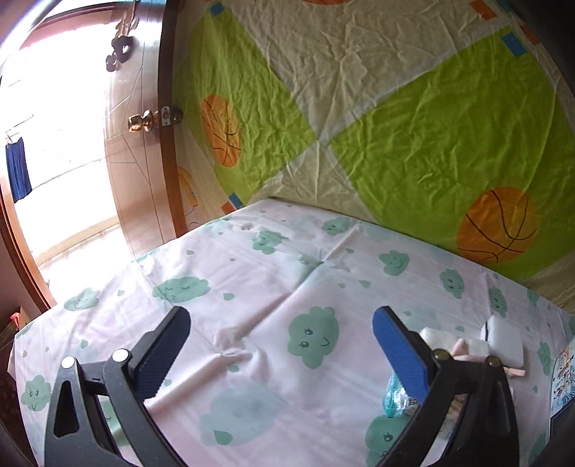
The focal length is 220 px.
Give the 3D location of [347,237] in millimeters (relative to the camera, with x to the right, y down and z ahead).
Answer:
(103, -12, 329)

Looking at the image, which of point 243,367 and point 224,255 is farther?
point 224,255

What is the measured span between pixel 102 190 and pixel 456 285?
290.6cm

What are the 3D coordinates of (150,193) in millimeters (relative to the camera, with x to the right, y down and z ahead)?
(-418, -168, 602)

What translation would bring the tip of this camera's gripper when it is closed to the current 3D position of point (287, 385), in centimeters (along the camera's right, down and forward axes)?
(0.5, 7.0, 1.0)

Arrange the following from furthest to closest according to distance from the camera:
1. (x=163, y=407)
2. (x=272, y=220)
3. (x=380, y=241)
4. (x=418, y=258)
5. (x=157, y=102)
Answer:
(x=157, y=102), (x=272, y=220), (x=380, y=241), (x=418, y=258), (x=163, y=407)

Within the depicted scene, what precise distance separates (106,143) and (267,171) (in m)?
0.956

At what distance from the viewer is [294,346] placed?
172 millimetres

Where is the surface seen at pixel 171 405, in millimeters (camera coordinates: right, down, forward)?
(-81, 119, 116)

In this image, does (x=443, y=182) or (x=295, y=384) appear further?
(x=443, y=182)

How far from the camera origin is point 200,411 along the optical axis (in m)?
0.116

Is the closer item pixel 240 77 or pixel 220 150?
pixel 240 77

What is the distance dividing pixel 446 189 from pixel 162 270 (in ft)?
1.302

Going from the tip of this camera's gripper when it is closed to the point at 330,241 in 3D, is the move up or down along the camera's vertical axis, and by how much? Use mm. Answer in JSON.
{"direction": "up", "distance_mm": 40}

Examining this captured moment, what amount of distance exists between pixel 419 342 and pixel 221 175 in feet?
1.746

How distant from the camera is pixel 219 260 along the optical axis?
274 millimetres

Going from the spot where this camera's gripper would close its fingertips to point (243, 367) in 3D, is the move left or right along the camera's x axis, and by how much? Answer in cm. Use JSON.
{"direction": "left", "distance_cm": 2.9}

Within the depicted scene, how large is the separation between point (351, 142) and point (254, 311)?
26.6cm

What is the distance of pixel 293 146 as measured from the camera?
348 mm

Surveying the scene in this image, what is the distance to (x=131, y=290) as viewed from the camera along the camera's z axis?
21.6 cm

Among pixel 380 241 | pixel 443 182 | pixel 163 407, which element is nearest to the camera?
pixel 163 407

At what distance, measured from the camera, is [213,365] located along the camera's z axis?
0.151m

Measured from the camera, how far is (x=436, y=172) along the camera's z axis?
0.234 m

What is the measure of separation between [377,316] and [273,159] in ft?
1.146

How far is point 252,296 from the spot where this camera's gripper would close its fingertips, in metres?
0.098

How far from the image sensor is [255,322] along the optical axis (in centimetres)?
19.3

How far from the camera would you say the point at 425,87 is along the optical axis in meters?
0.182
